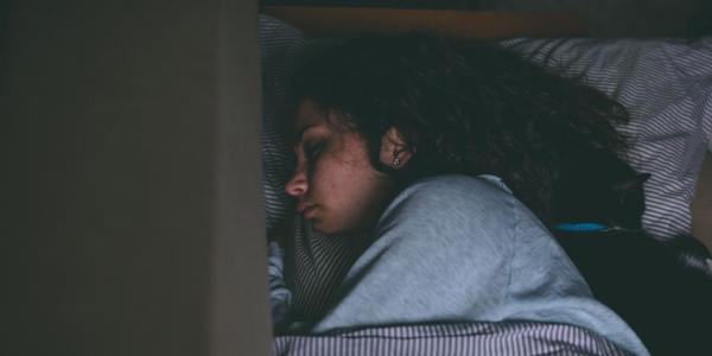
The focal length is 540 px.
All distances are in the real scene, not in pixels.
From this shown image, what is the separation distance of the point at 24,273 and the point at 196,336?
93 mm

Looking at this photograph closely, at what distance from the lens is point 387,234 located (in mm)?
680

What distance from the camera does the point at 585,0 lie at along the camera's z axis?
2.21 meters

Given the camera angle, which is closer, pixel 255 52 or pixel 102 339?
pixel 102 339

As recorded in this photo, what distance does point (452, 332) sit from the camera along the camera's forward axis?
0.62m

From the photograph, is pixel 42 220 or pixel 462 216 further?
pixel 462 216

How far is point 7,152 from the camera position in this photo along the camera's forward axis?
0.30m

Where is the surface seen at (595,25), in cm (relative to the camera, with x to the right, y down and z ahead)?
(97, -62, 219)

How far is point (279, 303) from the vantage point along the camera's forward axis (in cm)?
81

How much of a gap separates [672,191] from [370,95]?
623mm

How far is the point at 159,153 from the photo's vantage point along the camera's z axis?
0.98 ft

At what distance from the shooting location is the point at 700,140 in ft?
3.78

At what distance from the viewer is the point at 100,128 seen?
311mm

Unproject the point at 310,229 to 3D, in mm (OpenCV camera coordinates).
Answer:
(-83, 94, 981)

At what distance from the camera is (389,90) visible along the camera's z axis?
3.24ft

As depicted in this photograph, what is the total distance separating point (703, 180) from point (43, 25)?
125 centimetres

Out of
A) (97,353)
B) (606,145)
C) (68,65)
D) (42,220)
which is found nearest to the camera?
(97,353)

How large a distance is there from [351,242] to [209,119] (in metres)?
0.65

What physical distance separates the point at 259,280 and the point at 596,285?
664mm

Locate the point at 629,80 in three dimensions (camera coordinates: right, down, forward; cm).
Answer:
(61, -22, 120)

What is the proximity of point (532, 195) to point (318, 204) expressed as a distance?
0.39 metres

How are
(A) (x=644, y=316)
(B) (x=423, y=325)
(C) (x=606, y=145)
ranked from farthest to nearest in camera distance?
(C) (x=606, y=145) > (A) (x=644, y=316) > (B) (x=423, y=325)

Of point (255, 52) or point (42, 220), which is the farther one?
point (255, 52)
